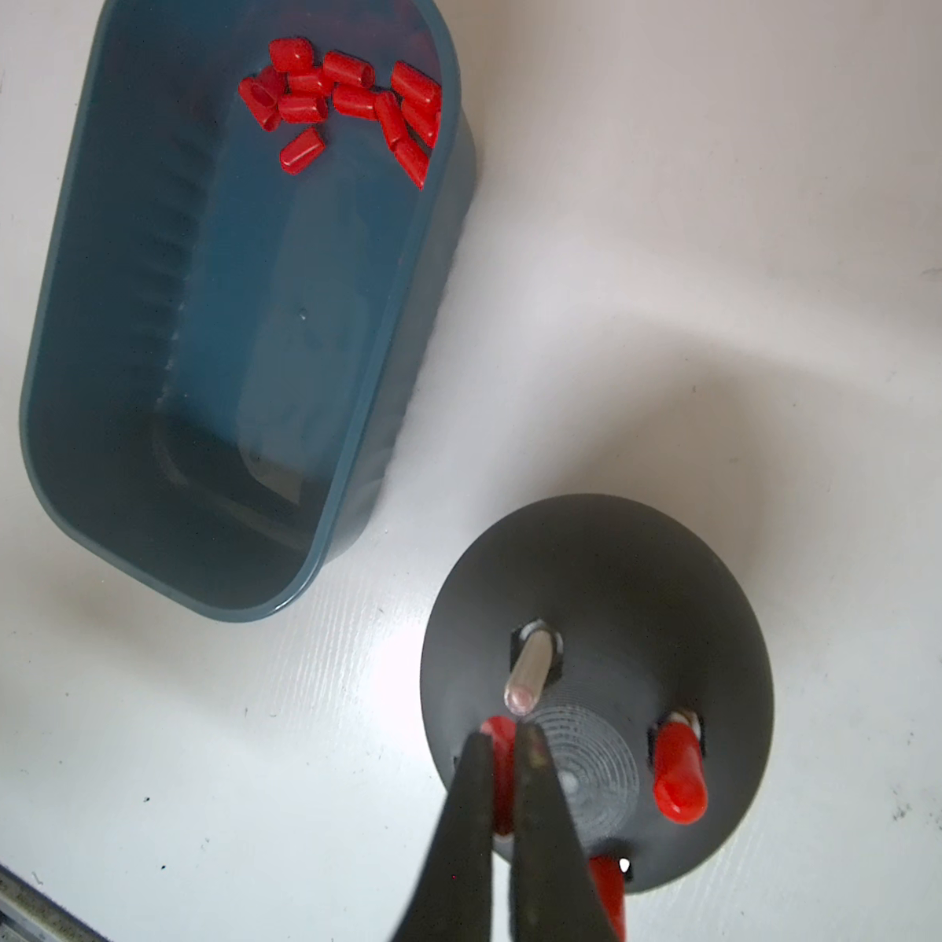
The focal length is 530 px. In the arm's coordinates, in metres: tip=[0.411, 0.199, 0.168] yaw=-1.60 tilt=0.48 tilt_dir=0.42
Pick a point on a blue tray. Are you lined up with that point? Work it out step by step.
Blue tray: at (243, 289)
Where the gripper would land: (533, 669)
Error right in the image ≈ -0.180 m
Error up in the image ≈ 0.131 m
Image right, in the arm's axes = (cos(yaw), sin(yaw)) = (cos(-1.60), sin(-1.60)) = (-0.029, -1.000)
Image up, in the arm's axes = (-sin(yaw), cos(yaw)) = (1.000, -0.029)
Move = error right × image right + error up × image up = -0.180 × (-0.029, -1.000) + 0.131 × (1.000, -0.029) = (0.136, 0.176) m
Target = tip + move = (0.411, 0.199) + (0.136, 0.176) = (0.547, 0.375) m
Length of the move = √(0.136² + 0.176²) = 0.222 m
Lined up (within 0.02 m)? 0.222 ≥ 0.02, so no
